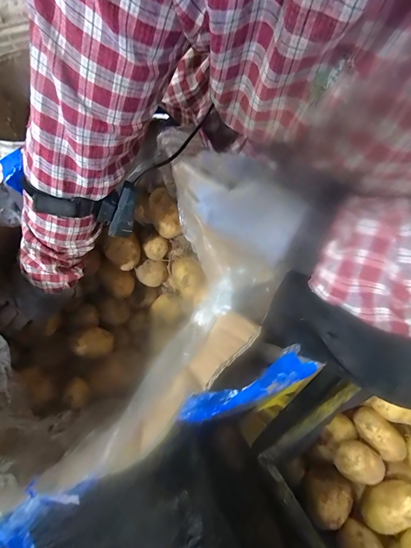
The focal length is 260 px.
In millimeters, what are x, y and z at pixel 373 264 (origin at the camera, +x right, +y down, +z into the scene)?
(135, -8, 207)

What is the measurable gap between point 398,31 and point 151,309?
0.545 m

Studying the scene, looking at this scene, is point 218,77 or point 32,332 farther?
point 32,332

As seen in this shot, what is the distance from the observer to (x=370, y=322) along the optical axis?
220 millimetres

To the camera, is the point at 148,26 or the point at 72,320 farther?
the point at 72,320

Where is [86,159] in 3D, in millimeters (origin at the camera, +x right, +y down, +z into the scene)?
(-115, -111, 249)

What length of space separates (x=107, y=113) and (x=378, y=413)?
0.599 meters

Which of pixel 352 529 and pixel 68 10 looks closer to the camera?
pixel 68 10

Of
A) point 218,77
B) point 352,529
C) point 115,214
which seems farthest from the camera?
point 352,529

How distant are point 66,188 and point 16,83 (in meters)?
0.493

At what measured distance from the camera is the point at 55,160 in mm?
252

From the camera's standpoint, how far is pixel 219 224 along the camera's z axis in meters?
0.255

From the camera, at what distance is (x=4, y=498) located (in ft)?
0.687

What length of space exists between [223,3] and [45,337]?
0.544 m

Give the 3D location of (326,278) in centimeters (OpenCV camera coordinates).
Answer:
(10.2, 0.3, 21.8)

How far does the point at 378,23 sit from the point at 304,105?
0.064 meters

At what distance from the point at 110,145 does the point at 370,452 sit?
58.0 cm

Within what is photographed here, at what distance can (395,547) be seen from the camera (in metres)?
0.417

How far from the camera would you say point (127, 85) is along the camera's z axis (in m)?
0.207

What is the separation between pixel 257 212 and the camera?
0.782ft

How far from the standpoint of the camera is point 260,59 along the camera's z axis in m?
0.198

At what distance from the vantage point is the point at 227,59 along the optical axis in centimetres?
19.5

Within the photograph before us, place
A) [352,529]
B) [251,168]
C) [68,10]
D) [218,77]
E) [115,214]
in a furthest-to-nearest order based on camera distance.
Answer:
[352,529], [115,214], [251,168], [218,77], [68,10]
